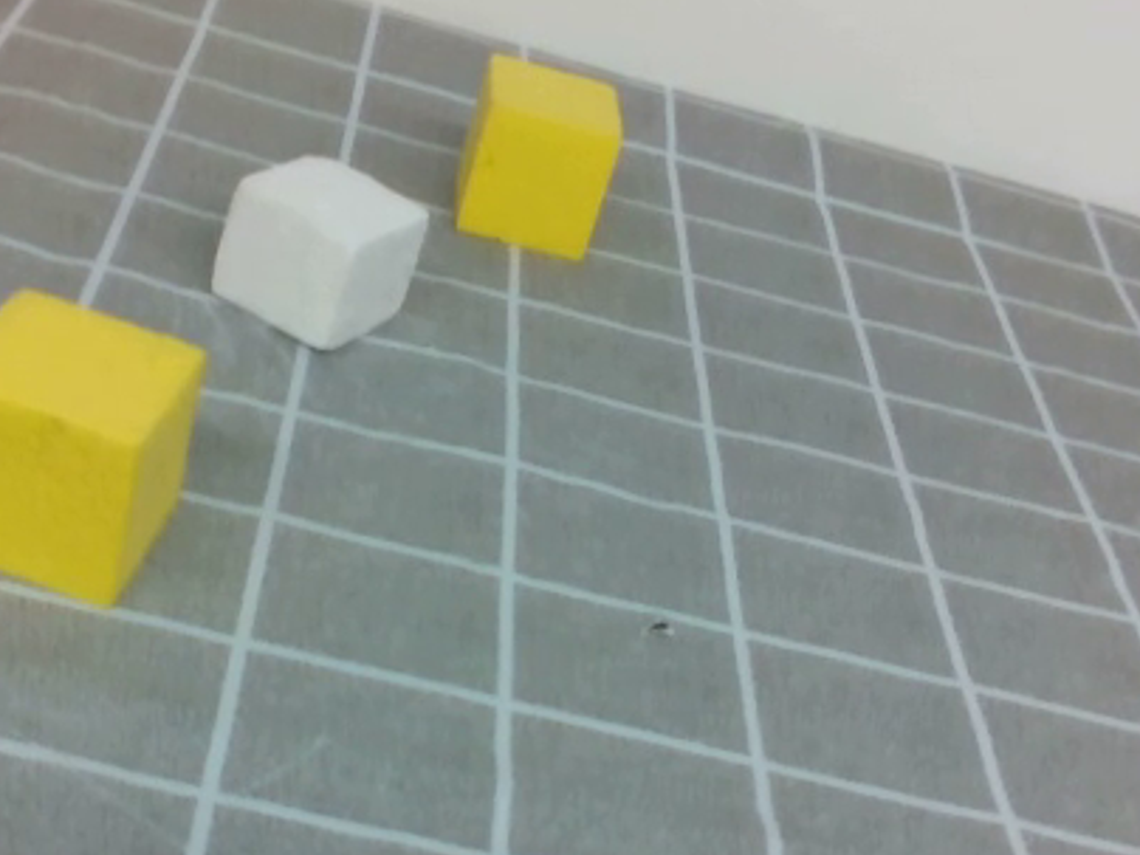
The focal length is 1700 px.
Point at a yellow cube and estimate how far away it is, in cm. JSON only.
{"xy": [60, 444], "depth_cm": 27.8}
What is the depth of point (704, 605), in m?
0.346
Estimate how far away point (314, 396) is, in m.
0.367
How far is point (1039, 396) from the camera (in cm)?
46.1
